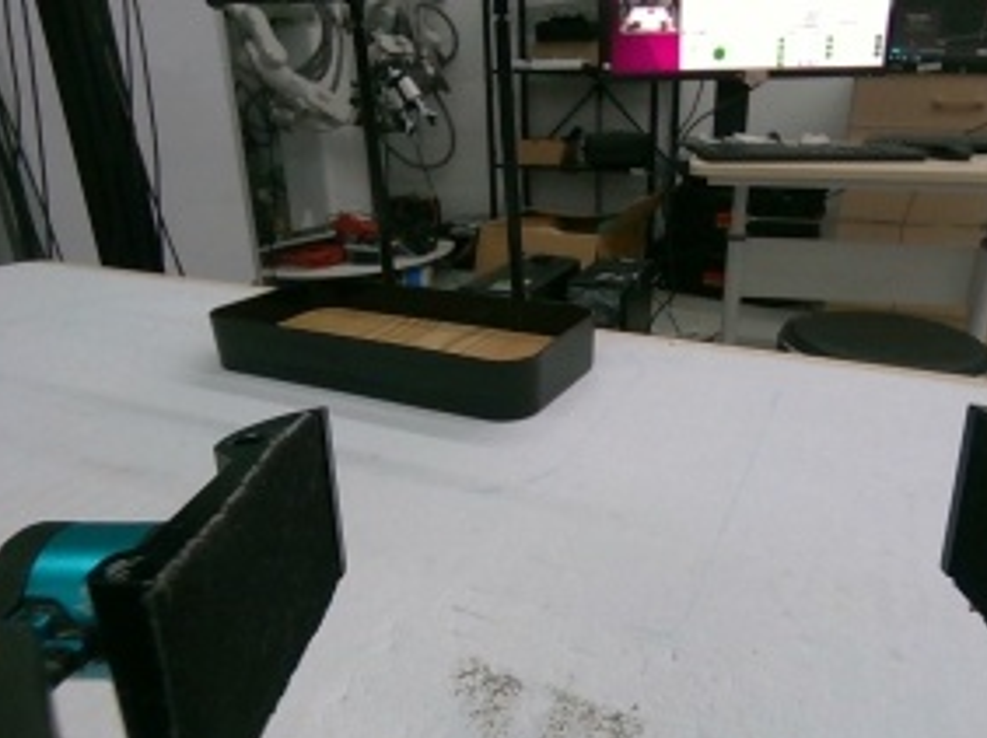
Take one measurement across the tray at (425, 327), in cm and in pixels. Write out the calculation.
True span ≈ 20.4 cm
Edges: (210, 324), (589, 368)
Span in pixels = √((589 − 210)² + (368 − 324)²) = 382 px
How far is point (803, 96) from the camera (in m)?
2.485
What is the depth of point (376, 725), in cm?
18.7
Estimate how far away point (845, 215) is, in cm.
241.5
